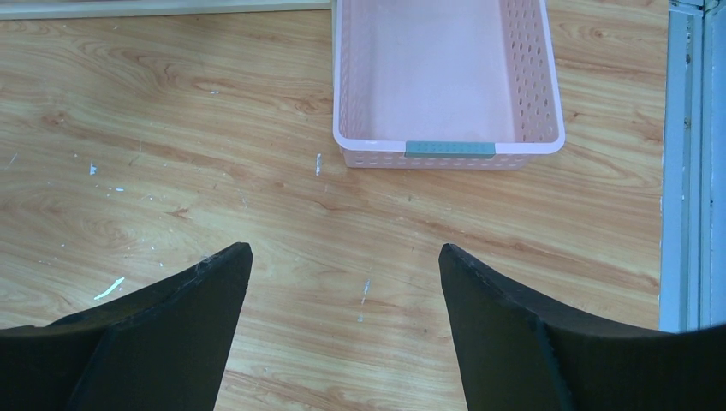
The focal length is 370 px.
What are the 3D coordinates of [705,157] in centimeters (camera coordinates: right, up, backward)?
(41.9, 5.5, -44.2)

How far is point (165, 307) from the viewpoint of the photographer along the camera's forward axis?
0.084m

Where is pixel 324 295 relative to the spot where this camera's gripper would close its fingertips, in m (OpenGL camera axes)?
(-0.029, -0.073, -0.221)

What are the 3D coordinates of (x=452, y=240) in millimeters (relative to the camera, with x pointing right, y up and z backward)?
(97, -38, -386)

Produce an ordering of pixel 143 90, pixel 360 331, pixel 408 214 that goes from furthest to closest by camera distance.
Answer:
pixel 143 90 → pixel 408 214 → pixel 360 331

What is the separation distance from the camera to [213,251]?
0.382 meters

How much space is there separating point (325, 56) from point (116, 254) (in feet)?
1.056

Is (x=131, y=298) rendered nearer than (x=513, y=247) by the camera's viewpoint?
Yes

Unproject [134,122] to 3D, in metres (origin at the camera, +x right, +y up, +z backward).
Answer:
(-0.261, 0.095, -0.423)

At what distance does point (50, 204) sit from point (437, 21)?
49.4 cm

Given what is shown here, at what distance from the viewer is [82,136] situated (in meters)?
0.418

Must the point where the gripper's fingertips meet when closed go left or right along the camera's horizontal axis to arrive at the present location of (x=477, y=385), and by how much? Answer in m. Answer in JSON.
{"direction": "right", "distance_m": 0.039}

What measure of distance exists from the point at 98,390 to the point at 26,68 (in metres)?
0.557

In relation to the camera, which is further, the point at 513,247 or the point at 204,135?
the point at 204,135

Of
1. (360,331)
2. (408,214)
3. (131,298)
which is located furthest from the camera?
(408,214)

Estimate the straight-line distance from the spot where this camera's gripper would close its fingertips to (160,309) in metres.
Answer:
0.078

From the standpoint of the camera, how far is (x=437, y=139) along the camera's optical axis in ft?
1.360

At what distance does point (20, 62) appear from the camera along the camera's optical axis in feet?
1.457

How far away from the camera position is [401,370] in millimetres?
351

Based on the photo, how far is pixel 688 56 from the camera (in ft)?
1.553

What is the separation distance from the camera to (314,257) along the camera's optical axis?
0.381 m

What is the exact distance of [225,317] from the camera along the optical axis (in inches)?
4.75

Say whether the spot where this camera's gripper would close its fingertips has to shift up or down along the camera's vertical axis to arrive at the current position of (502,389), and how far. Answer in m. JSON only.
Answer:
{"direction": "down", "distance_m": 0.024}

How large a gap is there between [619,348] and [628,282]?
41.2 centimetres

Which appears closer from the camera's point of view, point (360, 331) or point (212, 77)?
point (360, 331)

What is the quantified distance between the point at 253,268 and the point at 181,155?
0.156 m

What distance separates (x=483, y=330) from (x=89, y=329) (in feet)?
0.289
